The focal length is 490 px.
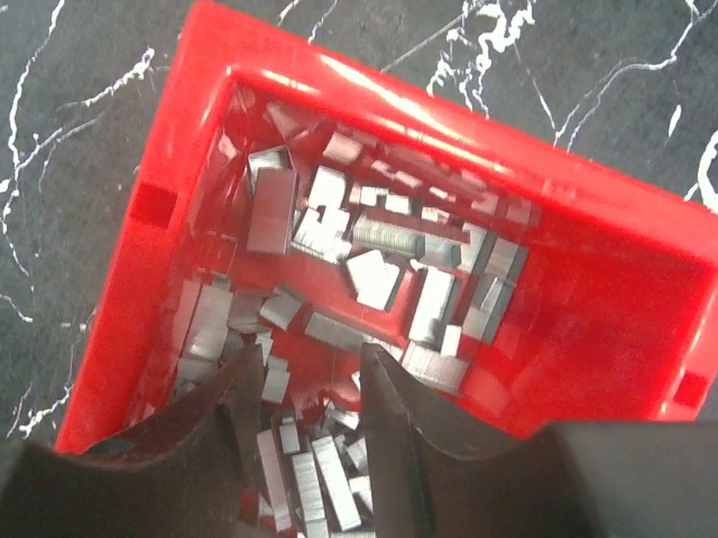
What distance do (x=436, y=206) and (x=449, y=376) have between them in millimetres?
60

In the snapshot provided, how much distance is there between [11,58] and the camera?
0.457 ft

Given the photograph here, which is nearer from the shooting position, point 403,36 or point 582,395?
point 582,395

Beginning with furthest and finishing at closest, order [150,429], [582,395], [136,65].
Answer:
[136,65]
[582,395]
[150,429]

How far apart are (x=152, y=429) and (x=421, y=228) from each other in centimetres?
10.4

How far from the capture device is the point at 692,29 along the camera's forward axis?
0.179 meters

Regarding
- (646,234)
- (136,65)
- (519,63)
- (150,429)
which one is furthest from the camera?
(519,63)

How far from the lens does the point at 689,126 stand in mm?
184

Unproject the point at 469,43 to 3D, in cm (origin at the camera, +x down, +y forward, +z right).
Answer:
(-7.5, 16.5, 3.6)

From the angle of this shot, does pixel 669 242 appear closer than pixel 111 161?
Yes

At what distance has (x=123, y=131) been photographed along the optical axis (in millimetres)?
148

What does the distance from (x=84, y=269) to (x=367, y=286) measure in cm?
9.3

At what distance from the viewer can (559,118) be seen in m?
0.174

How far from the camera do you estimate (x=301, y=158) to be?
0.153m

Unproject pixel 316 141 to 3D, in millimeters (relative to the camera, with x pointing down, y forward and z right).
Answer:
(-36, 138, -12)

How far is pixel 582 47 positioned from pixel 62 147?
17.5 centimetres

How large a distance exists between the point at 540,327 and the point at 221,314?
98 mm

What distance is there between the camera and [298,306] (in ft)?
0.530

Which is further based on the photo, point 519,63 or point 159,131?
point 519,63

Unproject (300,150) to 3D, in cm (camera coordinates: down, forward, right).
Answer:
(-3.6, 14.9, -1.8)

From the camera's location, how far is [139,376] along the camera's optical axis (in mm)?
85

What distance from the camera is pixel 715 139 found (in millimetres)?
186
